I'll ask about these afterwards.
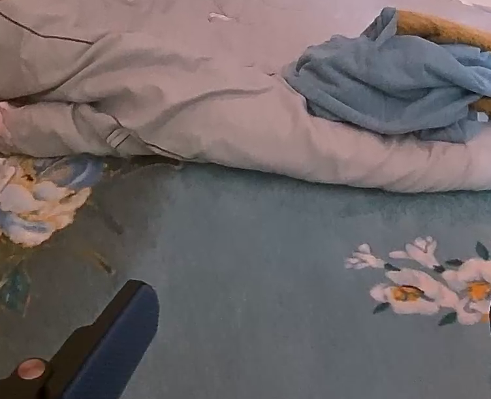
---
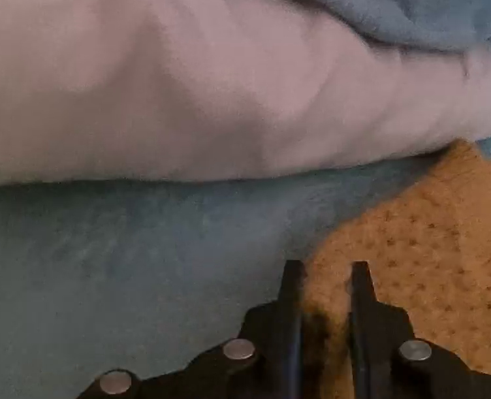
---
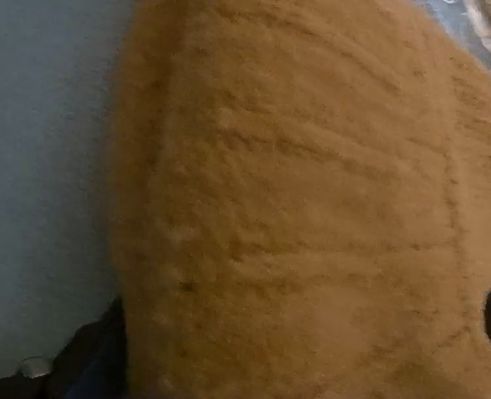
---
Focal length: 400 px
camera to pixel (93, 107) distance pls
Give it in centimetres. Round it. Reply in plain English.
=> That's 12cm.
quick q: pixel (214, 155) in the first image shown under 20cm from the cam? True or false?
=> False
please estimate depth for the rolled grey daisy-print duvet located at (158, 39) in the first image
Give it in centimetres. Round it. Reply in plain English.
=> Depth: 43cm.
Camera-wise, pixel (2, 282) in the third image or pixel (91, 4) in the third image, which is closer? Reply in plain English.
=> Pixel (2, 282) in the third image is in front.
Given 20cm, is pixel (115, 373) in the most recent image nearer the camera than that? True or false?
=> True
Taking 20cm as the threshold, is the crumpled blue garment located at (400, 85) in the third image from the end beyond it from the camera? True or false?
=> True
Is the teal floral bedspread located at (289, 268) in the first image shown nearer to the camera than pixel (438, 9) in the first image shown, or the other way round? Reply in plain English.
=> That would be the teal floral bedspread located at (289, 268) in the first image shown.
